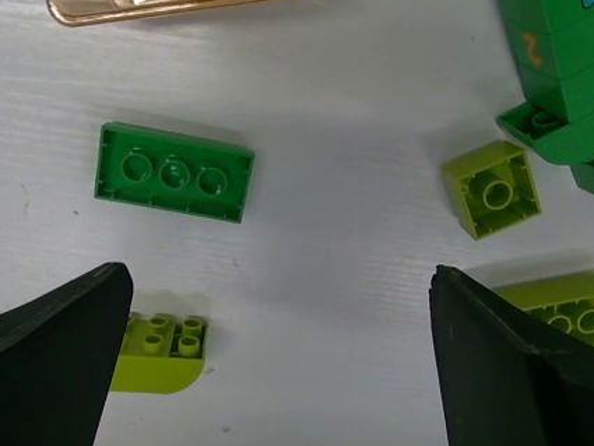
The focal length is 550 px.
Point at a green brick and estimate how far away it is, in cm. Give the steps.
Pixel: (155, 169)
Edges: (99, 159), (248, 185)
Size in the image = √((248 - 99)² + (185 - 159)²) = 151 px
Physical size ≈ 6.3 cm
Depth = focal length × physical size / size in the image = 550 × 6.3 / 151 = 22.9 cm
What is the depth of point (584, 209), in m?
0.27
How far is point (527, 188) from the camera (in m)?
0.24
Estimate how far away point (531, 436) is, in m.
0.08
